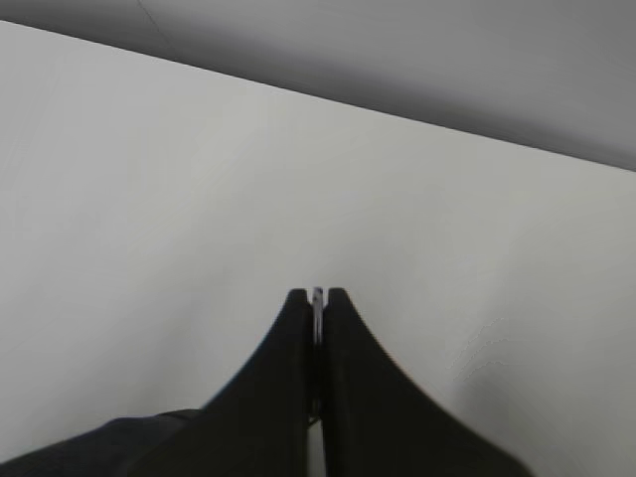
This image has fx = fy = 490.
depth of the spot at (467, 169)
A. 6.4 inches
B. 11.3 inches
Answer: B
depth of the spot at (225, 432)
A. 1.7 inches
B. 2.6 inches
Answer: B
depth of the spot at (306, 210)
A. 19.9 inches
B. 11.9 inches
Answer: B
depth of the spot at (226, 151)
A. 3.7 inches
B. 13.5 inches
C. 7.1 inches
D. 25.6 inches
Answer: B
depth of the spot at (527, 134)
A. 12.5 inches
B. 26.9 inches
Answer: A
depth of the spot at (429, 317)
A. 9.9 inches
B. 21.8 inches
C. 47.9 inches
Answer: A
